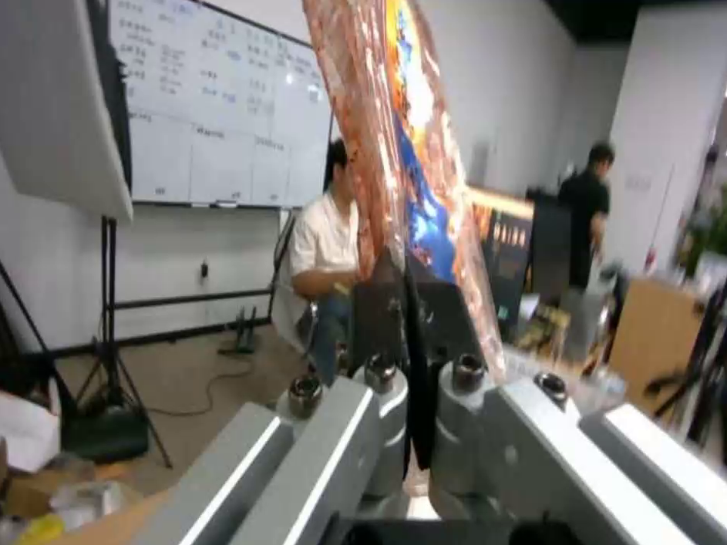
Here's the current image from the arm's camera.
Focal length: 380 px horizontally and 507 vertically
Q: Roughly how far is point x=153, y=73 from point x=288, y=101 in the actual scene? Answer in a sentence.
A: The distance separating point x=153, y=73 and point x=288, y=101 is roughly 3.2 ft.
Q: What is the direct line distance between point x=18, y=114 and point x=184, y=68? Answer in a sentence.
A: The Euclidean distance from point x=18, y=114 to point x=184, y=68 measures 4.3 ft.
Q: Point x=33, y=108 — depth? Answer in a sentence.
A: From the viewpoint of this photo, point x=33, y=108 is 3.9 ft away.
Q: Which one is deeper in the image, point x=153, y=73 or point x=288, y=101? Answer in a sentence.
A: Ranking point x=288, y=101 and point x=153, y=73 by depth, the farther comes out as point x=288, y=101.
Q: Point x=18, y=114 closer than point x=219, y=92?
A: Yes.
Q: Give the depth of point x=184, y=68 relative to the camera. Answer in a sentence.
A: From where the picture was taken, point x=184, y=68 is about 7.8 ft away.
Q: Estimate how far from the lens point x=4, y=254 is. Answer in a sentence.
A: As far as I can tell, point x=4, y=254 is 6.8 ft from the camera.
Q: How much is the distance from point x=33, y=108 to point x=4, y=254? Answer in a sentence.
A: Point x=33, y=108 and point x=4, y=254 sit about 4.4 ft from each other.
